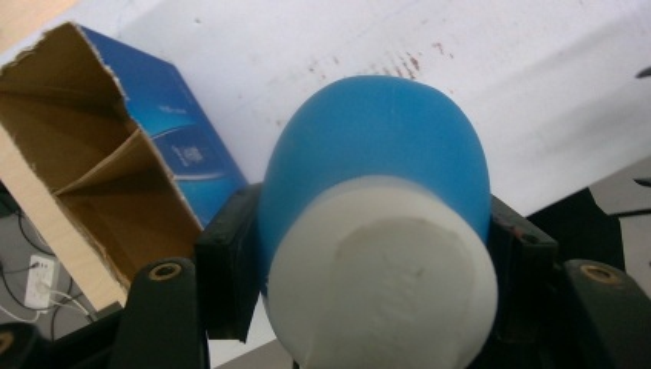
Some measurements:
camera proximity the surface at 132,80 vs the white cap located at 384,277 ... The white cap located at 384,277.
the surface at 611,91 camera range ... 399 mm.
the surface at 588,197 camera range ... 519 mm.
